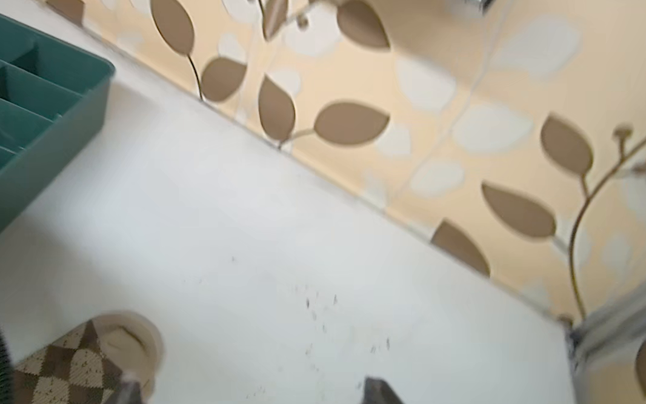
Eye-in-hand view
From the camera's point of view, which is nearer: the point at [345, 271] or the point at [203, 307]?
The point at [203, 307]
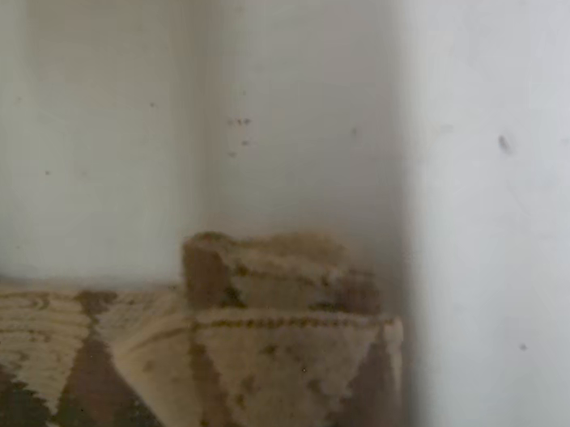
From the camera's point of view, which is nearer: the point at [44, 78] or the point at [205, 300]?
The point at [205, 300]
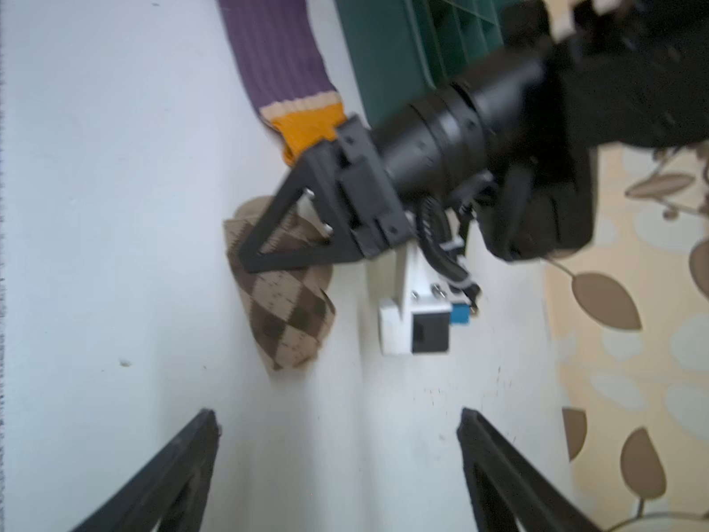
From the camera's point of view, which is nearer: the point at [673, 173] or the point at [4, 444]?
The point at [4, 444]
